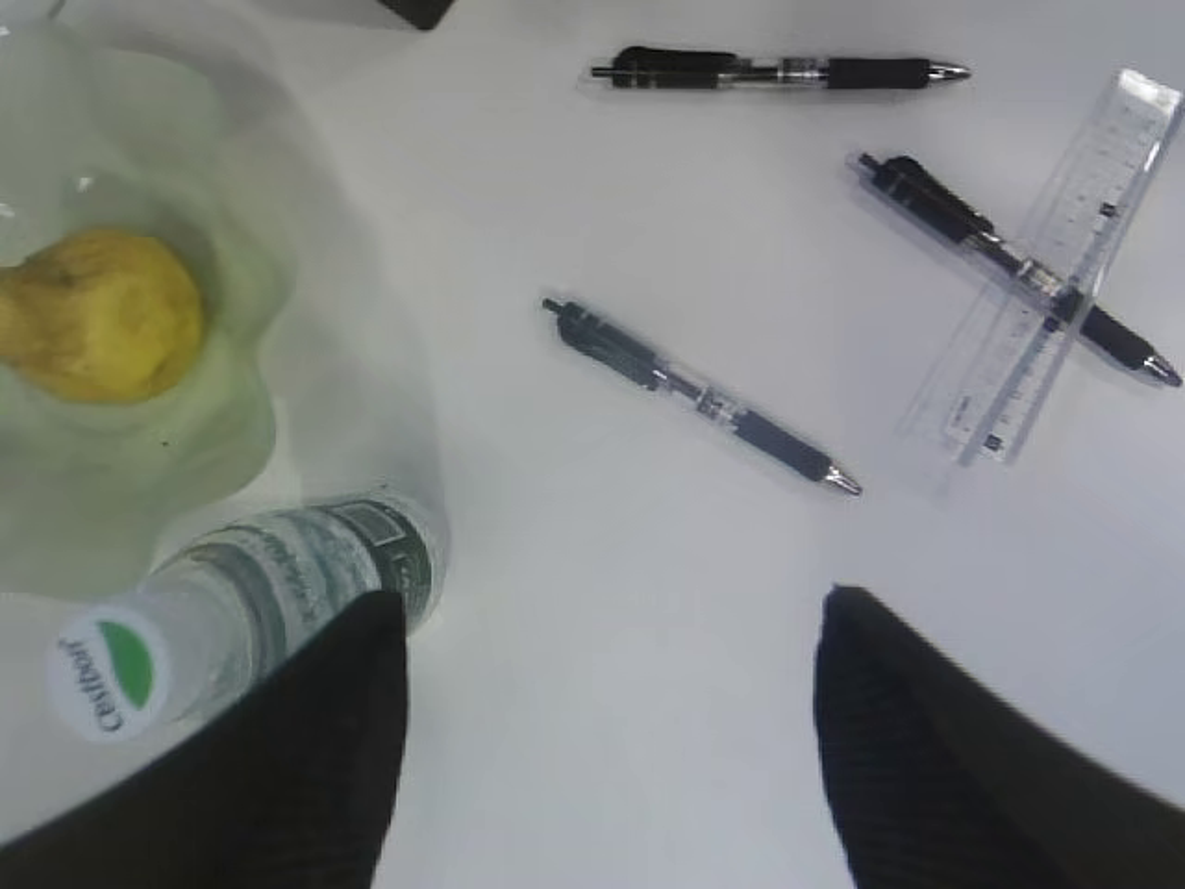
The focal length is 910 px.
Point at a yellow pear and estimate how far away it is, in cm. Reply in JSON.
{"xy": [100, 310], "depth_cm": 33.3}
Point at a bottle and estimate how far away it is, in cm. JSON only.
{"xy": [178, 647], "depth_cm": 20.6}
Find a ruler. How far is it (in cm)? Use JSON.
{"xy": [985, 393], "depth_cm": 35.1}
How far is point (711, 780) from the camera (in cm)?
36.0
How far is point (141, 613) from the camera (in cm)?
20.4
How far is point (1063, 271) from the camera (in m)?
0.348
